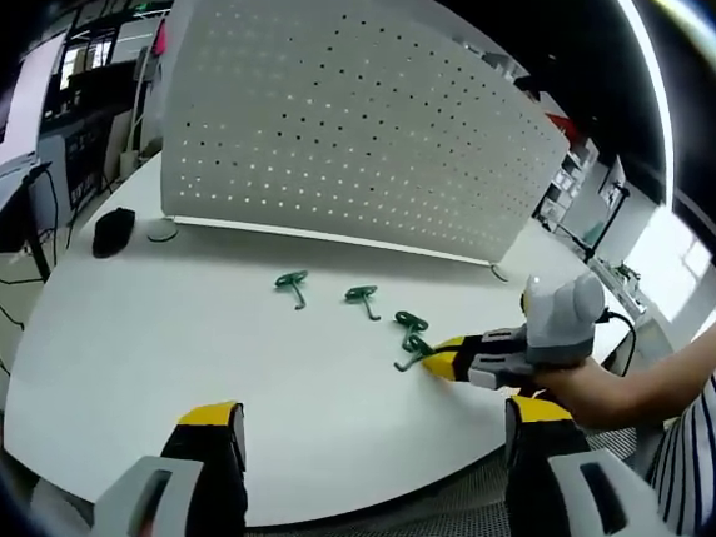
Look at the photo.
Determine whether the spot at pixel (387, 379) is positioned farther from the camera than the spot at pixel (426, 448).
Yes.
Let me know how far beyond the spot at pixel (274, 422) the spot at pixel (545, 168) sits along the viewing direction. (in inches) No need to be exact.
10 inches.
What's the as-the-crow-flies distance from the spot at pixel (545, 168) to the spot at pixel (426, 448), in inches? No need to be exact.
22 inches.
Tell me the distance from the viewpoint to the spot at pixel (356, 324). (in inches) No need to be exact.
12 inches.
